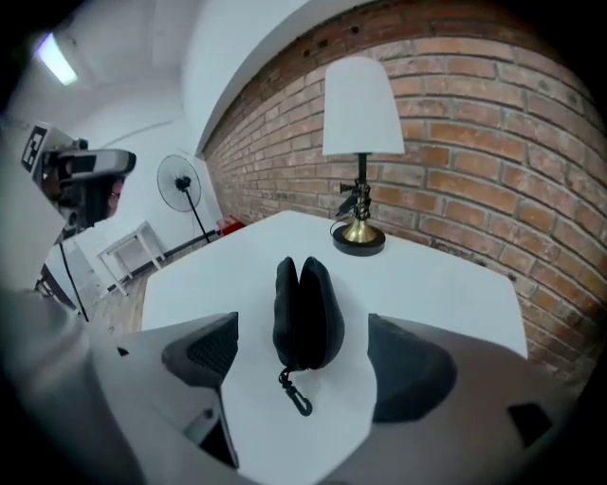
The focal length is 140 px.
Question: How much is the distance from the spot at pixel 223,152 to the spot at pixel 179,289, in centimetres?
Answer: Taking depth into account, the spot at pixel 223,152 and the spot at pixel 179,289 are 136.8 cm apart.

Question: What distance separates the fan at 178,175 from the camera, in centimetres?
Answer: The camera sees the fan at 178,175 at a depth of 140.3 cm.

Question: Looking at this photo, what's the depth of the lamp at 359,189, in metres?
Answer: The camera sees the lamp at 359,189 at a depth of 0.275 m.

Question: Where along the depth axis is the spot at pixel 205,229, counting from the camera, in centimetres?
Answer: The spot at pixel 205,229 appears at a camera distance of 222.2 cm.

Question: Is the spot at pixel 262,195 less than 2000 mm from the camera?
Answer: yes

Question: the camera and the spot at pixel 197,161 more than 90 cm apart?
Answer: yes

